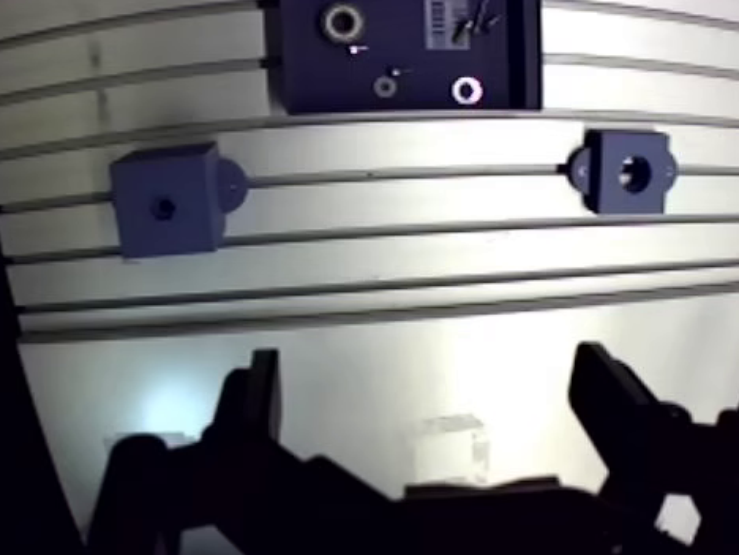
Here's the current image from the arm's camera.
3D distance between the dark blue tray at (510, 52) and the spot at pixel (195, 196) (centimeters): 28
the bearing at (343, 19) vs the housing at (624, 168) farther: housing
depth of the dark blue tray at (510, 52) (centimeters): 47
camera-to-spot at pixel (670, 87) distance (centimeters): 51
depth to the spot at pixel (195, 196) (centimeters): 43
